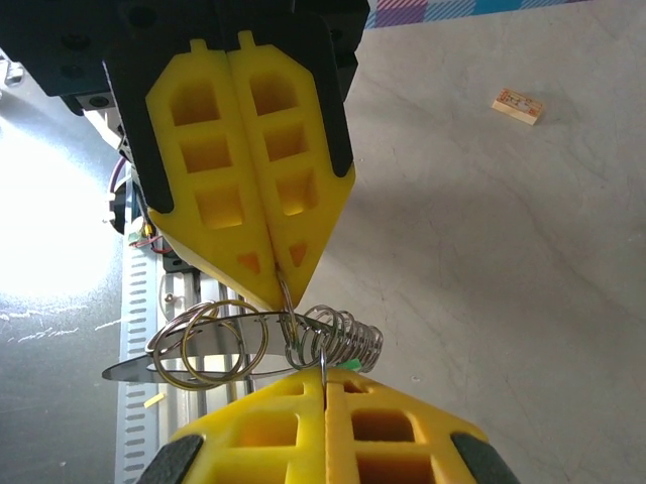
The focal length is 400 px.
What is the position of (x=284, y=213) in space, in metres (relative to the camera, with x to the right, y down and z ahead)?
(-0.009, -0.008, 0.101)

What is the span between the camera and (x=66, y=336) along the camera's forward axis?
426 millimetres

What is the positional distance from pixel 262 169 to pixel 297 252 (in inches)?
0.86

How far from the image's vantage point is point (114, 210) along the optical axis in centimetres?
48.7

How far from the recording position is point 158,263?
459 mm

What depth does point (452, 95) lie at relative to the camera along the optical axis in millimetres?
558

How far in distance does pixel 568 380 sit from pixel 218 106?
450 mm

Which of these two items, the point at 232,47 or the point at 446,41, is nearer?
the point at 232,47

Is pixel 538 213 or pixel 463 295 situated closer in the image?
pixel 463 295

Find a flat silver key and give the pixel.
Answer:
[131, 369]

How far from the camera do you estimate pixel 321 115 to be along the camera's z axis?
98 millimetres

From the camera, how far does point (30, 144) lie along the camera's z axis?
531 mm

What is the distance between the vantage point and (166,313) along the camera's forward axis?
43.5cm

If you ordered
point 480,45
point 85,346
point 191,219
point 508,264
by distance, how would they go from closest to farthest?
point 191,219 < point 85,346 < point 508,264 < point 480,45

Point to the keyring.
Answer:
(341,339)

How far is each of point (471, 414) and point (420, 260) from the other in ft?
0.551

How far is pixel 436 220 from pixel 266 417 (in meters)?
0.437

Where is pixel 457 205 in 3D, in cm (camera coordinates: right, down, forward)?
(17.1, -4.7, 48.5)

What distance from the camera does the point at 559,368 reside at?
40.5 cm
